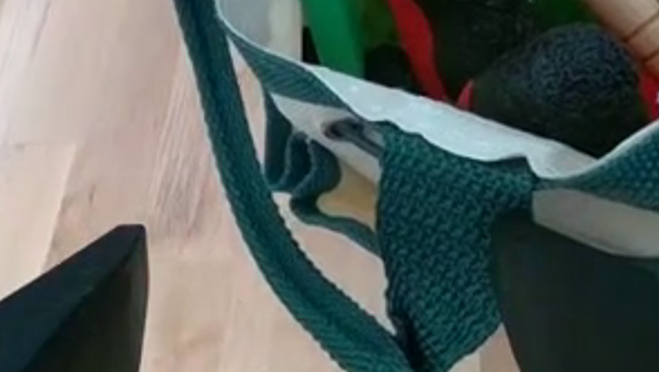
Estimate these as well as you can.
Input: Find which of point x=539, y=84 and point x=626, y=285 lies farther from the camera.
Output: point x=539, y=84
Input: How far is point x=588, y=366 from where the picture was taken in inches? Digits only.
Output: 3.4
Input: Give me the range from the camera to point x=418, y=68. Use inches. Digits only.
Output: 6.6
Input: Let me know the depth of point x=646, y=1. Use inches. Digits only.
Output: 7.4
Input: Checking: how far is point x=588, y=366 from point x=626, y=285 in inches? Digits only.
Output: 0.4
